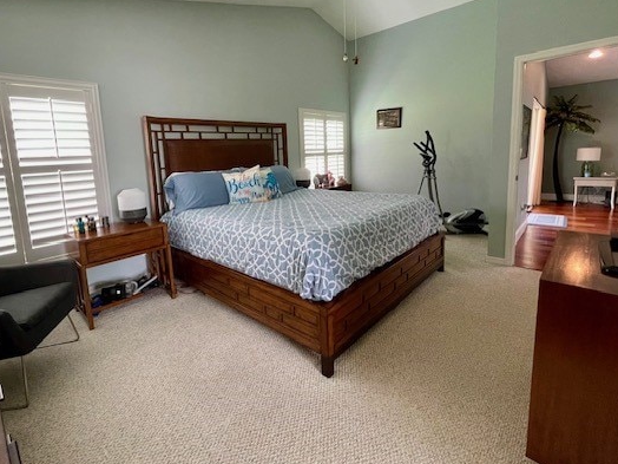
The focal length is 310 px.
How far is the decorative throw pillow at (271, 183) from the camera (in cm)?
349.4
